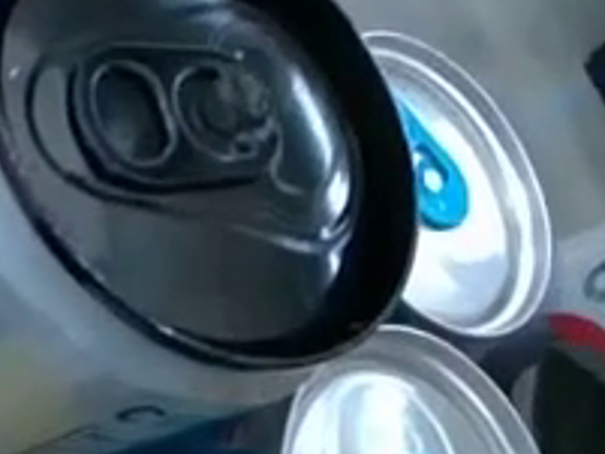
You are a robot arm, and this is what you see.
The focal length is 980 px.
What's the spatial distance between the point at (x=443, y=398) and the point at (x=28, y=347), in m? 0.068 m
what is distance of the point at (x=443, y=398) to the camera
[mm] 143 mm
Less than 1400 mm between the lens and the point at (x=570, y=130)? no
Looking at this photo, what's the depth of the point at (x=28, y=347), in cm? 9.4 cm
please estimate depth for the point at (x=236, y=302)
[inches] 3.8 in
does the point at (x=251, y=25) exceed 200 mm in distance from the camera no
